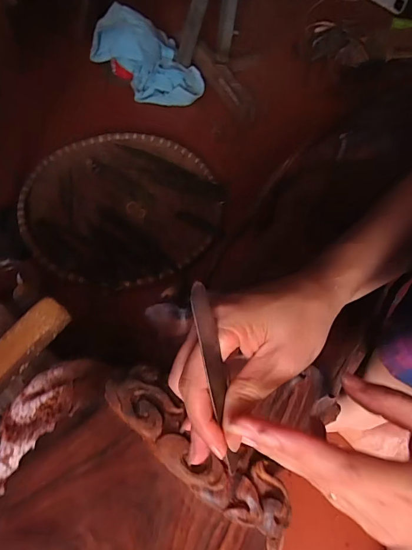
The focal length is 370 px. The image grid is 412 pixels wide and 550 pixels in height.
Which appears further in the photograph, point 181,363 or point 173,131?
point 173,131

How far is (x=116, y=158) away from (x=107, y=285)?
29.6 centimetres

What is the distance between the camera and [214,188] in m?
0.689

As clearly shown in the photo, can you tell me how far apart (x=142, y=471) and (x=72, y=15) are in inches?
40.67

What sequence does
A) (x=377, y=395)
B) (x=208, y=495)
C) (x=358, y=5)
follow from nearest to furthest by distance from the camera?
1. (x=377, y=395)
2. (x=208, y=495)
3. (x=358, y=5)

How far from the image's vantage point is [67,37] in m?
0.923

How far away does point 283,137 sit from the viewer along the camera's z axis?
75.1 cm

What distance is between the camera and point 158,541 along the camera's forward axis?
0.235 metres

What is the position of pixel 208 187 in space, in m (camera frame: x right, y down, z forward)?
(0.004, -0.163, 0.691)

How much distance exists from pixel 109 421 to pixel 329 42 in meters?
0.961

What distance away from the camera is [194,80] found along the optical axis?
837 mm

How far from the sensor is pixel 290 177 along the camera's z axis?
48.7 centimetres

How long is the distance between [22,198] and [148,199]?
0.213 m

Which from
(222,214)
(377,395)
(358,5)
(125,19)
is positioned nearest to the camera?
(377,395)

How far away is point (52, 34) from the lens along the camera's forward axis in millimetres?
905

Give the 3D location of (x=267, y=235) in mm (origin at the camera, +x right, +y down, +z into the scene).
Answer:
(76, -48, 460)

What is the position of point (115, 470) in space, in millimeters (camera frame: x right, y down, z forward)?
(-60, 129, 245)

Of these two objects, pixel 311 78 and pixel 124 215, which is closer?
pixel 124 215

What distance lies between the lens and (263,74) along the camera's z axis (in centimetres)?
89.7

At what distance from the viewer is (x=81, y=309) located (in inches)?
21.48

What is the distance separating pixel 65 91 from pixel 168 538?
3.744 ft

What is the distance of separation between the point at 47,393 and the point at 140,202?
41.0 centimetres

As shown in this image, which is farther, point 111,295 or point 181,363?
point 111,295
